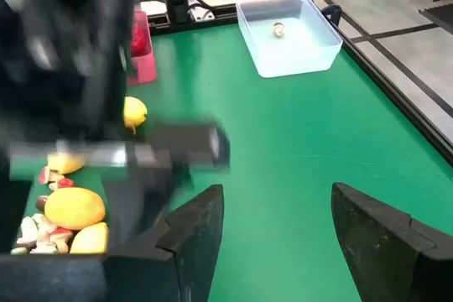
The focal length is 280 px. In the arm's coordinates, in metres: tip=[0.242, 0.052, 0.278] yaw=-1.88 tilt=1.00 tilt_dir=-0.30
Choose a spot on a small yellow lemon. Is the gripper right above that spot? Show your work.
Small yellow lemon: pixel (135, 112)
Where the gripper would land: below the image
Offset right in the image ≈ -0.218 m
Offset up in the image ≈ 0.294 m
Image right, in the arm's axes = (cos(yaw), sin(yaw)) = (cos(-1.88), sin(-1.88)) = (-0.304, -0.953)
Image up, in the arm's axes = (-sin(yaw), cos(yaw)) = (0.953, -0.304)
Move = offset right × image right + offset up × image up = -0.218 × (-0.304, -0.953) + 0.294 × (0.953, -0.304) = (0.346, 0.118) m
Target = tip + move = (0.242, 0.052) + (0.346, 0.118) = (0.588, 0.170) m
Distance to move = √(0.346² + 0.118²) = 0.366 m
Lined up (within 0.02 m)? 0.366 ≥ 0.02, so no
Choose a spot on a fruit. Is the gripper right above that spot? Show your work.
Fruit: pixel (73, 205)
Where the gripper would land: below the image
Offset right in the image ≈ -0.251 m
Offset up in the image ≈ 0.110 m
Image right, in the arm's axes = (cos(yaw), sin(yaw)) = (cos(-1.88), sin(-1.88)) = (-0.304, -0.953)
Image up, in the arm's axes = (-sin(yaw), cos(yaw)) = (0.953, -0.304)
Move = offset right × image right + offset up × image up = -0.251 × (-0.304, -0.953) + 0.110 × (0.953, -0.304) = (0.181, 0.206) m
Target = tip + move = (0.242, 0.052) + (0.181, 0.206) = (0.423, 0.258) m
Distance to move = √(0.181² + 0.206²) = 0.274 m
Lined up (within 0.02 m)? 0.274 ≥ 0.02, so no
